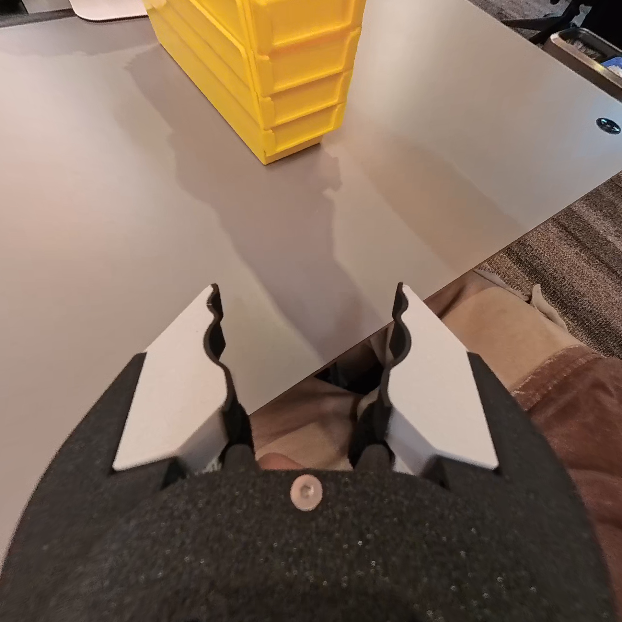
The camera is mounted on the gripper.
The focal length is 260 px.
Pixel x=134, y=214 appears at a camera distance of 24.7 centimetres.
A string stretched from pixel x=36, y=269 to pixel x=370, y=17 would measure 59.7 centimetres.
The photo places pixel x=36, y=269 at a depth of 21.8 centimetres.
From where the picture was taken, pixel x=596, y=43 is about 103.2 centimetres away.
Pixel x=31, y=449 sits 17.1 centimetres from the camera.
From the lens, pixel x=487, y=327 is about 29.6 centimetres away.
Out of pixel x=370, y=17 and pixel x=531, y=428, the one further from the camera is pixel x=370, y=17.
